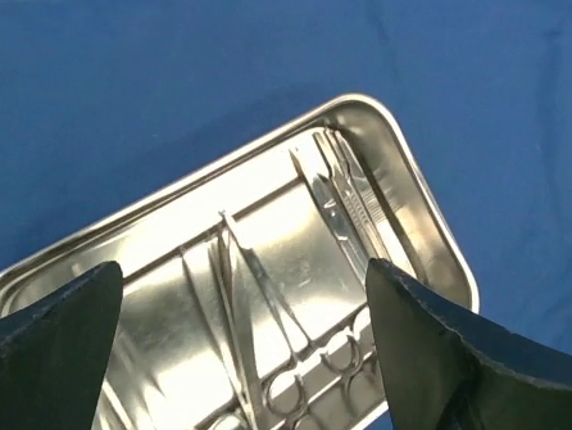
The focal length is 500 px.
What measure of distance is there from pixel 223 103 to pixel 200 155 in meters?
0.04

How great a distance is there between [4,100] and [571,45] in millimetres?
419

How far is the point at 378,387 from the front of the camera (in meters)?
0.32

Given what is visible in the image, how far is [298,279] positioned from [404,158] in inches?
3.71

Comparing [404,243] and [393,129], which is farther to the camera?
[404,243]

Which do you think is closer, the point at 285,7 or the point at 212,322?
the point at 212,322

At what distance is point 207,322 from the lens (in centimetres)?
27.9

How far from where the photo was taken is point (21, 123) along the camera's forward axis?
0.25 metres

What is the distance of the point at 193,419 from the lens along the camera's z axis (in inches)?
10.75

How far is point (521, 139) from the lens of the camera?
378 millimetres

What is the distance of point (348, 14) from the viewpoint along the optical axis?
0.33 m

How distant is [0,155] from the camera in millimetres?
244

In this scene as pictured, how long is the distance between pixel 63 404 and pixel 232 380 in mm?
186

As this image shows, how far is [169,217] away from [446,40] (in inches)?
9.31

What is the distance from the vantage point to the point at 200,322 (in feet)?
0.91

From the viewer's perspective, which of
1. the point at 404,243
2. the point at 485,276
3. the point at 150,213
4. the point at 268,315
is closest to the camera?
the point at 150,213

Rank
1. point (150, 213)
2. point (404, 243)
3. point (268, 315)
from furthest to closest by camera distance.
point (404, 243) > point (268, 315) > point (150, 213)

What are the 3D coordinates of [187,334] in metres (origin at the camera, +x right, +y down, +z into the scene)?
(-0.054, 0.065, 0.275)

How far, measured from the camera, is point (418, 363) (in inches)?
4.05

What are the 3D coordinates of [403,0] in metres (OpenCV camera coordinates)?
(0.083, -0.151, 0.346)

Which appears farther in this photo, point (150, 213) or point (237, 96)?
point (237, 96)

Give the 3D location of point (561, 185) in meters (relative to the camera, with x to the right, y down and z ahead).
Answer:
(0.213, -0.023, 0.390)
